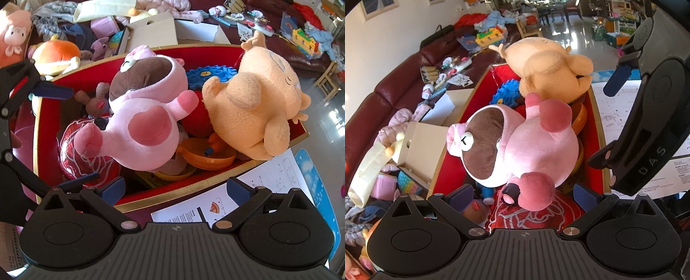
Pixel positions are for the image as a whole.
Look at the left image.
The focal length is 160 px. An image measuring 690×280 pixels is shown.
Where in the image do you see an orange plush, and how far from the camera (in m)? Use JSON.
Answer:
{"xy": [252, 107], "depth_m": 0.162}

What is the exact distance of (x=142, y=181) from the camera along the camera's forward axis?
306 mm

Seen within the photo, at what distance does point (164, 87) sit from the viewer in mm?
214

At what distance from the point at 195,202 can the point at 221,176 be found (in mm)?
204

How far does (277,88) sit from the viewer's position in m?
0.194

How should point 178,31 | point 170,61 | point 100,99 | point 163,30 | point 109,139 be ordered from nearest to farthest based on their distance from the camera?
point 109,139 → point 170,61 → point 100,99 → point 163,30 → point 178,31

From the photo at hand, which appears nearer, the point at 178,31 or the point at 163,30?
the point at 163,30

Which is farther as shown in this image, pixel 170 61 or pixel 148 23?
pixel 148 23

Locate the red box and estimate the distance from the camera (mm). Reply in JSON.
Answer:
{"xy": [38, 137], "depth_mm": 203}

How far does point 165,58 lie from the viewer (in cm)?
23.2

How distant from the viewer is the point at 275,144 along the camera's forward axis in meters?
0.175

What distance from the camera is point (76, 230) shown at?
4.7cm

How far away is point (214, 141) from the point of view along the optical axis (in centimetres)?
26.5

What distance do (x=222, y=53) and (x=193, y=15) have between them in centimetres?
82.7

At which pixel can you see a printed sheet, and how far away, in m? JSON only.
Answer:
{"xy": [269, 178], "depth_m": 0.441}

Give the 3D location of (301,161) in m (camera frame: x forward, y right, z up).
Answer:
(0.496, 0.487, -0.084)

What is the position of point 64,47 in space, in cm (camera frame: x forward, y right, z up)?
(39.4, -39.4, 32.7)

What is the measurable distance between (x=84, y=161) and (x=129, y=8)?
2.563 feet

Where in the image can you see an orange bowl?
(206, 155)

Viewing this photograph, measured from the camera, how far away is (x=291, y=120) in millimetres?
288

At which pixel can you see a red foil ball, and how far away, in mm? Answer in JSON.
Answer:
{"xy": [73, 162], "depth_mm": 199}

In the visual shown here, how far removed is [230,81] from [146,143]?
12.1 cm
